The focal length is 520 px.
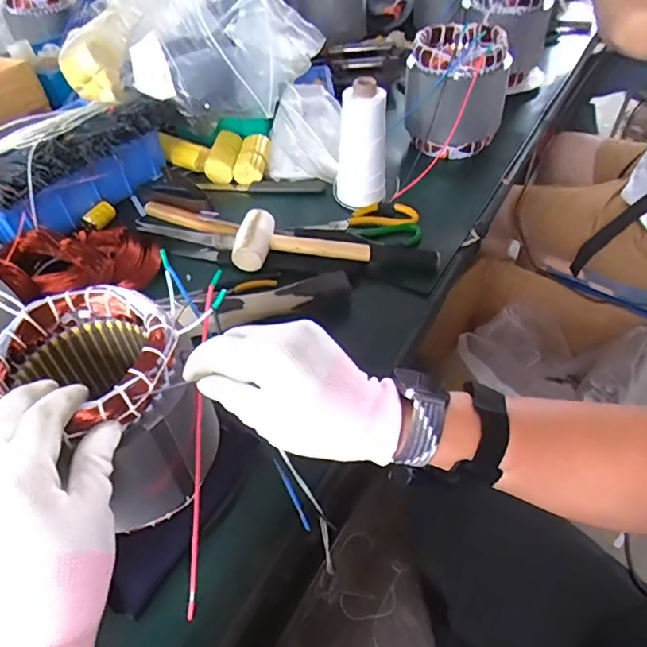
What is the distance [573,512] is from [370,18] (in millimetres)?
1474

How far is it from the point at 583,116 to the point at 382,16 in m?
1.400

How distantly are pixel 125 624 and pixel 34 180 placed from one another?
1.880ft

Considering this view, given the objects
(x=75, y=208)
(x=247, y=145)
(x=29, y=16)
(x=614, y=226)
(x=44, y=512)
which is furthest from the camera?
(x=29, y=16)

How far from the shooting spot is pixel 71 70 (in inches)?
36.41

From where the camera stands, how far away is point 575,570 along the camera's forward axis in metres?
0.691

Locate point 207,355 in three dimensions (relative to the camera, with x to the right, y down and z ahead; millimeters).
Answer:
(-76, 21, 339)

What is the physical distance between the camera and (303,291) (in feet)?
1.972

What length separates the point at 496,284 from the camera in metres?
1.148

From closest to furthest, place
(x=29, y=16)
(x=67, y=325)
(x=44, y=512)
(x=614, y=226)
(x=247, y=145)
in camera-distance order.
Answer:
(x=44, y=512) < (x=67, y=325) < (x=247, y=145) < (x=614, y=226) < (x=29, y=16)

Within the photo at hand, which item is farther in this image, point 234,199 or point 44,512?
point 234,199

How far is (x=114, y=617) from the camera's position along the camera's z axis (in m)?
0.386

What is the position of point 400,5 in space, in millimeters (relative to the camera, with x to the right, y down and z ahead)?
(195, -811, 1335)

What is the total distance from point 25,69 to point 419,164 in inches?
27.98

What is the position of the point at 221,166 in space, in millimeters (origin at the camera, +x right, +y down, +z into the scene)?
(-164, -252, 833)

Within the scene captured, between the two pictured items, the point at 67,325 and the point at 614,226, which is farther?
the point at 614,226

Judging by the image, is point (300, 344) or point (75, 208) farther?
point (75, 208)

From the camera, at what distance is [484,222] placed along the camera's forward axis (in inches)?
29.37

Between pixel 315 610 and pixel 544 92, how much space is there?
1159mm

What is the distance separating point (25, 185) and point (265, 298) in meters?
0.380

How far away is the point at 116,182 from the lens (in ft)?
2.619

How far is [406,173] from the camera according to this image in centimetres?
94.6

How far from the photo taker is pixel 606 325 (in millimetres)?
1103
